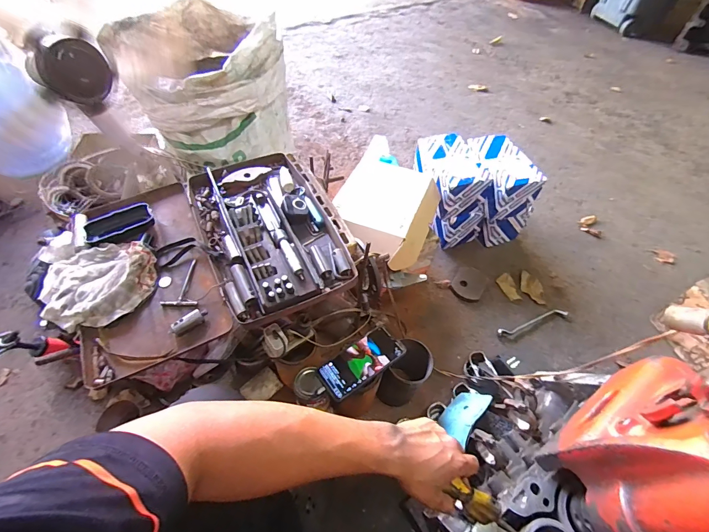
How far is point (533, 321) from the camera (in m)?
0.96
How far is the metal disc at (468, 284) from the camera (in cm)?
105.0
